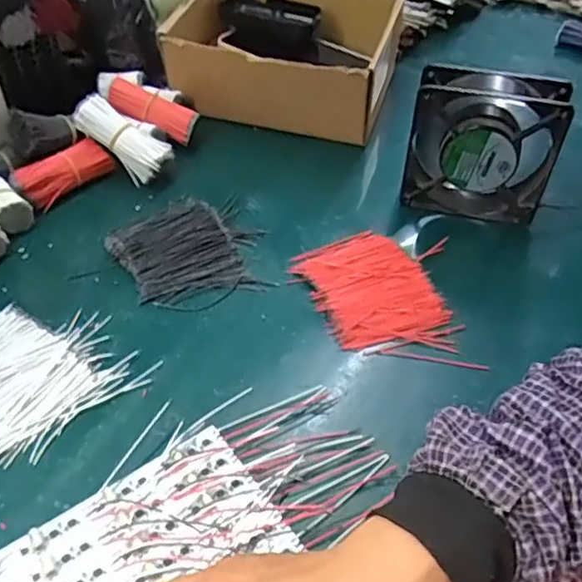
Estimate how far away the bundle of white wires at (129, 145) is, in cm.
58.0
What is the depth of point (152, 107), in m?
0.604
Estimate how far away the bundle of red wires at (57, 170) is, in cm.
57.5
